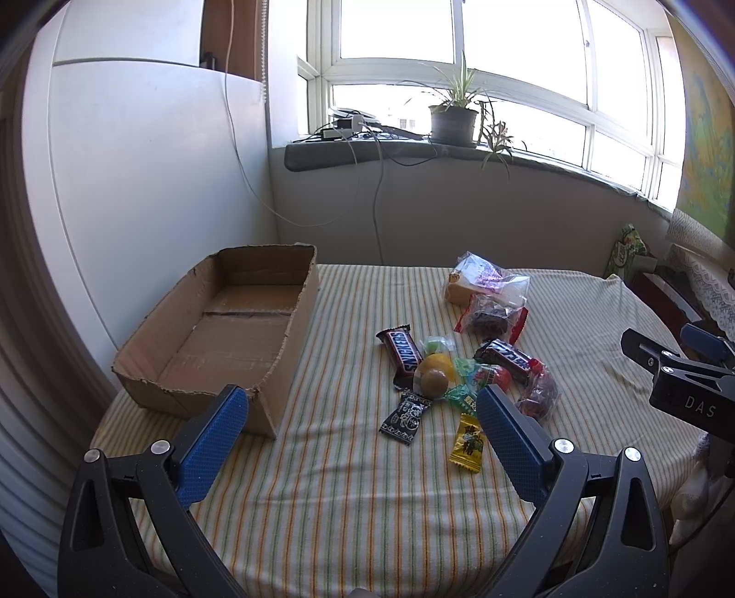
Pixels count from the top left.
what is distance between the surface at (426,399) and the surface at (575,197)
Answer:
about 86.2 cm
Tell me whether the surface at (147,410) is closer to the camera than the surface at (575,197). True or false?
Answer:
true
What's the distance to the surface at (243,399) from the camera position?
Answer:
about 10.0 cm
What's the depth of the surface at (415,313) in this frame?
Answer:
about 35.8 cm
